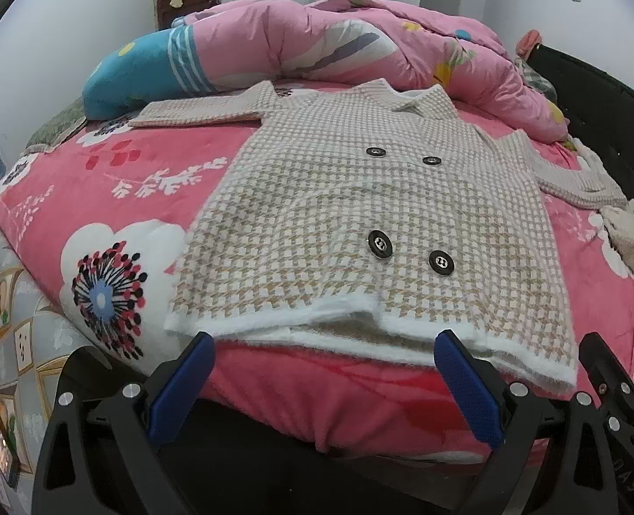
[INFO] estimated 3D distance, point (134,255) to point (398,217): 28.0cm
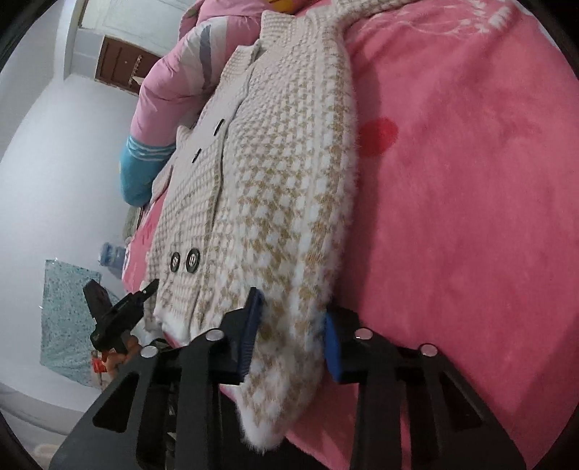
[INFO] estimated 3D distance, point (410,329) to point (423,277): 1.9cm
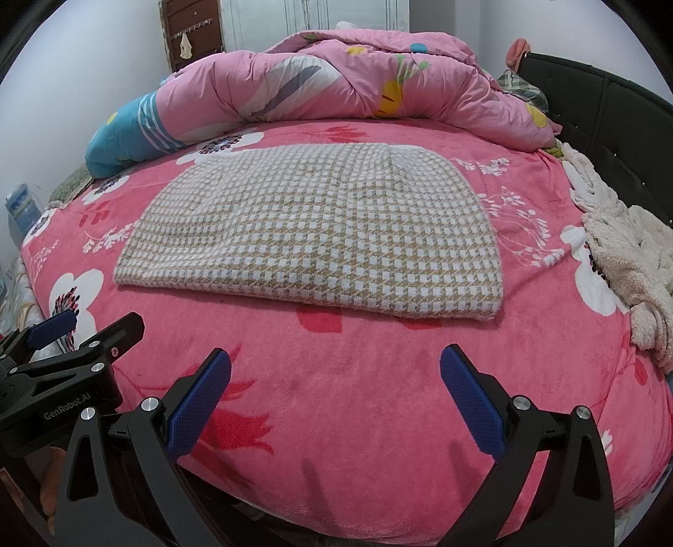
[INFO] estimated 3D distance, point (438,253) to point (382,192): 9.4cm
